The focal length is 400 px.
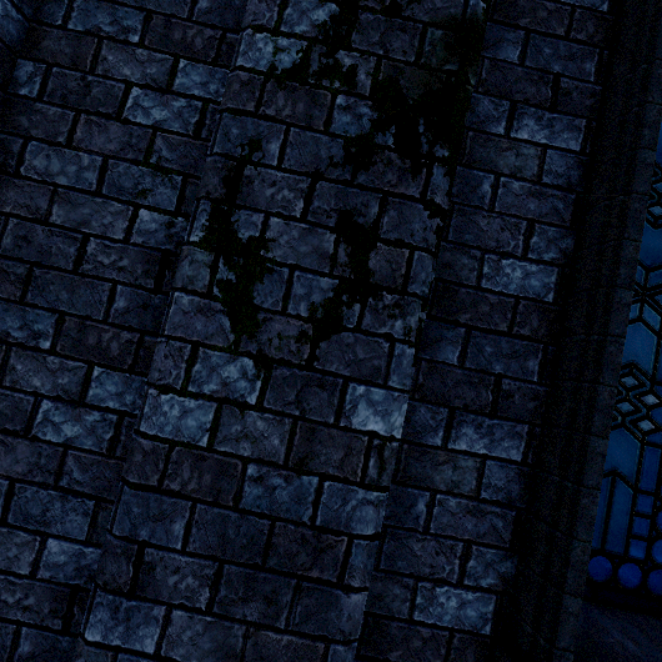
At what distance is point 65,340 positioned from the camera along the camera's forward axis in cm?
177

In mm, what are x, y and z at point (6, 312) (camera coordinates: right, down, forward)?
(-1451, -79, 1767)

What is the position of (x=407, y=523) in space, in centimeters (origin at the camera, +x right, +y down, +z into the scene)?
(34, 85, 175)

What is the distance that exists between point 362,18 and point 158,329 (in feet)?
5.15

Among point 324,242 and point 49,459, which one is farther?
point 49,459

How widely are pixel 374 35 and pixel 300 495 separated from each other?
185 centimetres

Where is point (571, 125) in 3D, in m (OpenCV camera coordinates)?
(1.16, -0.99, 1.97)

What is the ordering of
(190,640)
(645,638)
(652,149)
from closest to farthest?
(190,640), (652,149), (645,638)

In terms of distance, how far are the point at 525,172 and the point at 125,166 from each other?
6.18 feet

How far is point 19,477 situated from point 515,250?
2445 millimetres

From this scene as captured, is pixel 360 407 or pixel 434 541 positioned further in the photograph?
pixel 434 541

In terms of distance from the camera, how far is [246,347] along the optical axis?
59.5 inches

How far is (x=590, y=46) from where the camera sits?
202 cm

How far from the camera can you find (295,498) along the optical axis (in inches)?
57.7

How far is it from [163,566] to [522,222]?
2094mm

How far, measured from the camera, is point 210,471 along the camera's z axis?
4.79ft

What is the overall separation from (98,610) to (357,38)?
2400mm

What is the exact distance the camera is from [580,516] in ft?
4.99

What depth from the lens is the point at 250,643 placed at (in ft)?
4.62

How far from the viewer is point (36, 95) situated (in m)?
1.87

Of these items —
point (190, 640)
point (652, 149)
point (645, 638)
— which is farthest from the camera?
point (645, 638)

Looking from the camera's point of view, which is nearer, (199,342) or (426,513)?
(199,342)

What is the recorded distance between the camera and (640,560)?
7.28ft
